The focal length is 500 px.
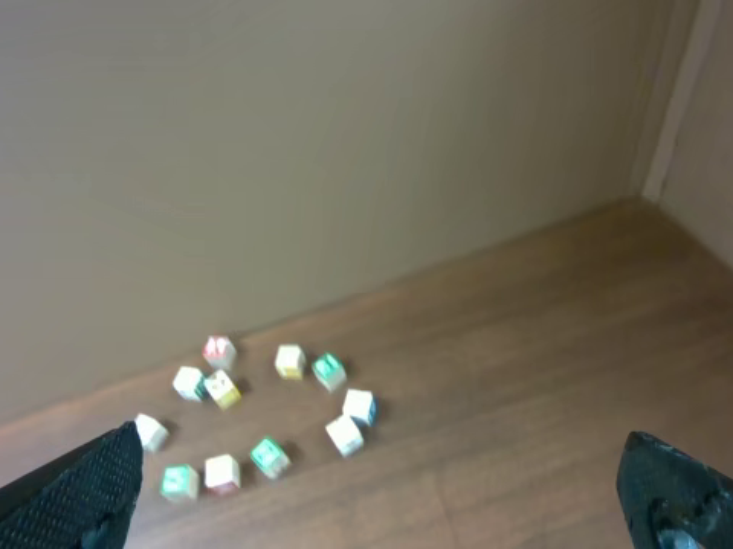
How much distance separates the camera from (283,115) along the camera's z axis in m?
0.532

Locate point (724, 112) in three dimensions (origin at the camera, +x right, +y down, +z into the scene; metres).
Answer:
(0.447, -0.203, 0.598)

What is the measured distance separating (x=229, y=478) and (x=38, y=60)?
1.498 ft

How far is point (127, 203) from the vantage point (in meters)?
0.547

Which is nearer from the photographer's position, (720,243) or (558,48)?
(558,48)

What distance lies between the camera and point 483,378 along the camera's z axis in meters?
0.619

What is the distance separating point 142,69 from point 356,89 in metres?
0.211

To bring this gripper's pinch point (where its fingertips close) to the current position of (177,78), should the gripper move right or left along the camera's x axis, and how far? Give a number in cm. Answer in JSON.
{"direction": "left", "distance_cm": 18.2}

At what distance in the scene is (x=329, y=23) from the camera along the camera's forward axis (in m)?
0.482

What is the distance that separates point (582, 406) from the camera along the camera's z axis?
1.874 feet

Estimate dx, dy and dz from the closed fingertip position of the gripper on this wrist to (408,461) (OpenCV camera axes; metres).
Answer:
(0.046, 0.181, 0.473)

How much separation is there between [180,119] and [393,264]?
0.358 m

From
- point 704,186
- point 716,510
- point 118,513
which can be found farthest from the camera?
point 704,186

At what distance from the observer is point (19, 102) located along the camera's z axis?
0.450 meters

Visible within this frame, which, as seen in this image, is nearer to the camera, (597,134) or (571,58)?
(571,58)

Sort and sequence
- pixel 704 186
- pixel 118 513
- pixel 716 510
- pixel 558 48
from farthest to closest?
pixel 704 186, pixel 558 48, pixel 118 513, pixel 716 510

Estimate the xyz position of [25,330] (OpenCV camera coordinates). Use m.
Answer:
(-0.421, 0.069, 0.618)

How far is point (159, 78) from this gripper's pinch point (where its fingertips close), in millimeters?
478

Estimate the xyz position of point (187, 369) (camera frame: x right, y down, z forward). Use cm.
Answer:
(-24.3, 13.0, 67.8)

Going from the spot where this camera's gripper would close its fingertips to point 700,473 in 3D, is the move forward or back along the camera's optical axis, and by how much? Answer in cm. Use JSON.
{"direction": "back", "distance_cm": 2.3}

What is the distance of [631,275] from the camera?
0.683 metres

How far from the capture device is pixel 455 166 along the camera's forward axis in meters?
0.652

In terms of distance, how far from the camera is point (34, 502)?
0.068 m

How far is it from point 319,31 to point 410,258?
353 mm

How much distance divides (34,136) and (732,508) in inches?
22.40

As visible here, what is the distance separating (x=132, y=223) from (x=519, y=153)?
497 millimetres

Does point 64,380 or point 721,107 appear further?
point 64,380
